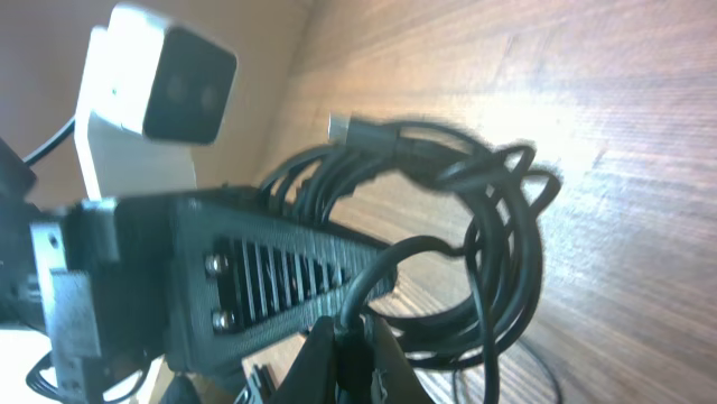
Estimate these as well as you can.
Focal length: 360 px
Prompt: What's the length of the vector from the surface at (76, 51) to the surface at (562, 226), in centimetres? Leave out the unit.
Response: 79.0

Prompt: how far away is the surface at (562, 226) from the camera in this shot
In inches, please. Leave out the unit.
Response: 8.7

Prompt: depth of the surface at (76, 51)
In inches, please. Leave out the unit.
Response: 24.8

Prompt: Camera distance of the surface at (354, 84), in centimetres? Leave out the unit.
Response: 52.3

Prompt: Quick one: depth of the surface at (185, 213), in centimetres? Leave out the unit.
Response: 12.4

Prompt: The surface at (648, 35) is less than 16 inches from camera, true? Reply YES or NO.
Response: YES

